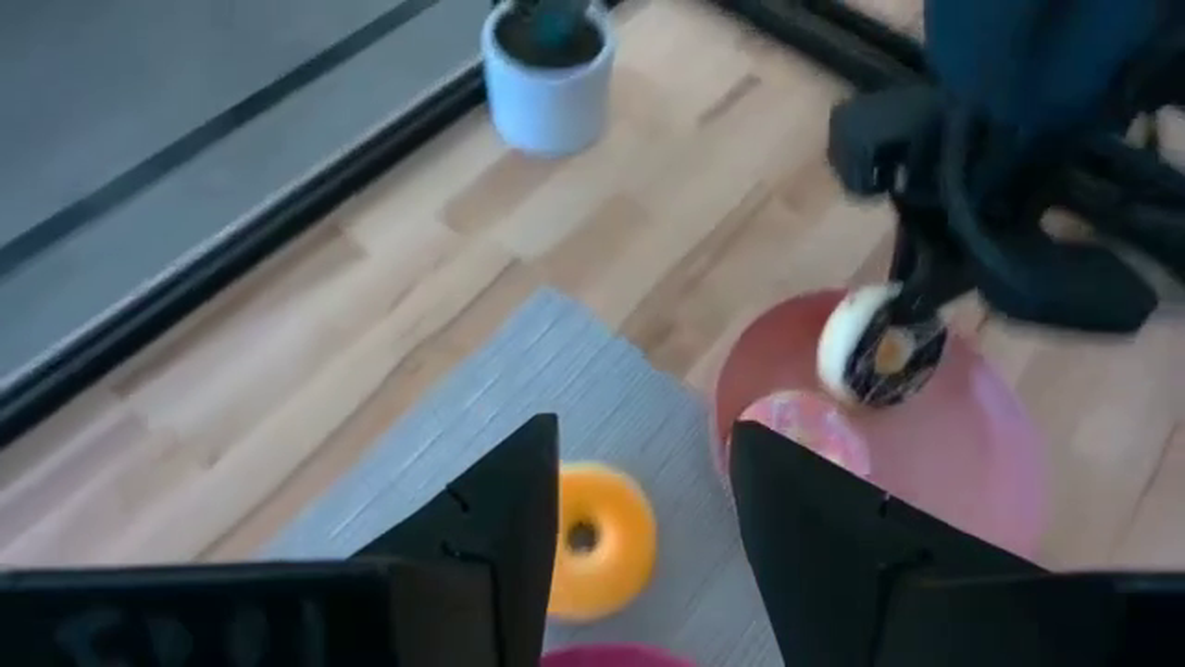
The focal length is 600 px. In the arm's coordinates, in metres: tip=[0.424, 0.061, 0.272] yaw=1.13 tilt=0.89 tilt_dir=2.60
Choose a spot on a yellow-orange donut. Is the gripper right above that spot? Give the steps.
Yellow-orange donut: pixel (593, 538)
Going straight down, the gripper lands at: (567, 603)
Error right in the image ≈ 0.014 m
Error up in the image ≈ 0.033 m
Image right, in the arm's axes = (cos(yaw), sin(yaw)) = (cos(1.13), sin(1.13)) = (0.427, 0.904)
Image up, in the arm's axes = (-sin(yaw), cos(yaw)) = (-0.904, 0.427)
Move = error right × image right + error up × image up = 0.014 × (0.427, 0.904) + 0.033 × (-0.904, 0.427) = (-0.024, 0.027) m
New position = tip + move = (0.424, 0.061) + (-0.024, 0.027) = (0.400, 0.088) m
Distance to move = √((-0.024)² + 0.027²) = 0.036 m
Lined up (within 0.02 m)? 0.036 ≥ 0.02, so no
